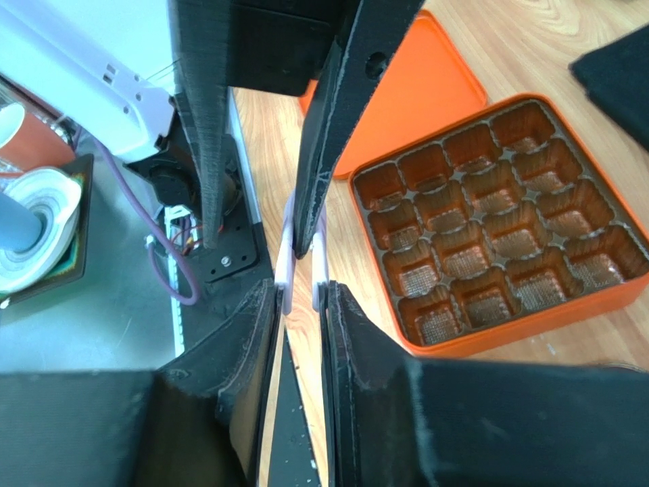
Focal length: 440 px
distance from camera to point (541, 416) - 3.2 cm
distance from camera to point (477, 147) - 39.8 cm
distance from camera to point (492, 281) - 36.6 cm
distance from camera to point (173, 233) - 53.6 cm
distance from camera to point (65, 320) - 54.6 cm
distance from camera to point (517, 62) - 46.4 cm
